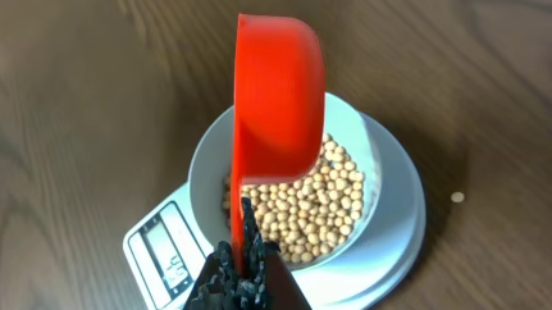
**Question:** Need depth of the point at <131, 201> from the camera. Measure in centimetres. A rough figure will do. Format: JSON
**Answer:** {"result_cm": 37}

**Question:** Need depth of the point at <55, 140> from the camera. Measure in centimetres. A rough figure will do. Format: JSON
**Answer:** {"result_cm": 43}

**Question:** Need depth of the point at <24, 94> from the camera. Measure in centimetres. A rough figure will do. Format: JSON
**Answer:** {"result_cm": 47}

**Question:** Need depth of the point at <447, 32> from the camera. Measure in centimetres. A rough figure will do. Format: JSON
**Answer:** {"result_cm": 36}

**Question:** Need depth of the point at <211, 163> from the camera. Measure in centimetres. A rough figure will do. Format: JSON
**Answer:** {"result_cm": 28}

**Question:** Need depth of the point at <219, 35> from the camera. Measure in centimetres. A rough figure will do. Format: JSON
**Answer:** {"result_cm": 42}

